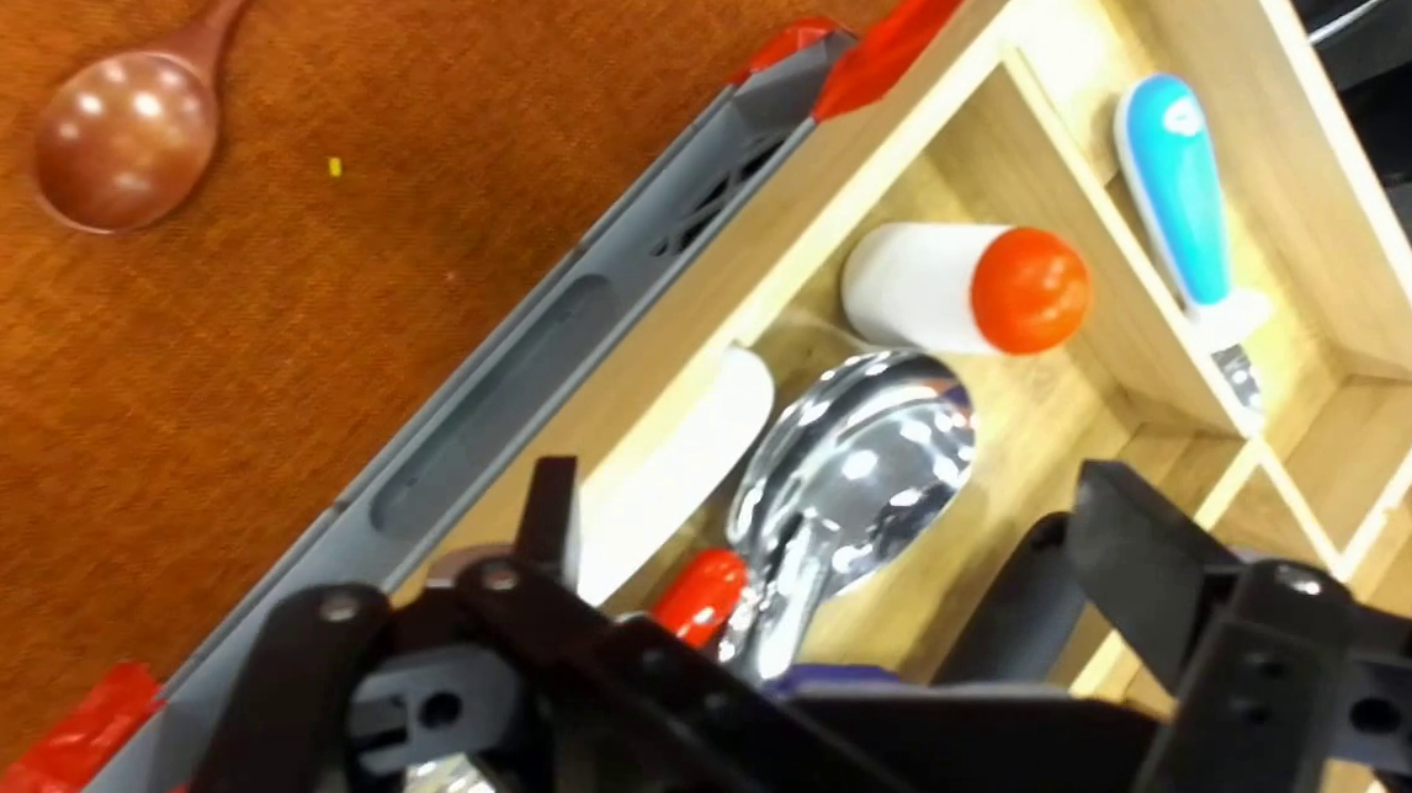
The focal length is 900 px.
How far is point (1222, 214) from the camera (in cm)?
26.9
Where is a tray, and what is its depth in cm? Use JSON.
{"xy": [755, 254], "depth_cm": 21.0}
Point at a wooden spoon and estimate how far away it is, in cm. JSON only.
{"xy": [134, 132], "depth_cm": 27.3}
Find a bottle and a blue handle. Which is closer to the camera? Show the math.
Bottle: at (914, 287), depth: about 22.3 cm
Blue handle: at (1179, 186), depth: about 26.1 cm
Comparison: 22.3 < 26.1
Closer to the camera: bottle
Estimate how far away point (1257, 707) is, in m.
0.085
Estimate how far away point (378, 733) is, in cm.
10.8
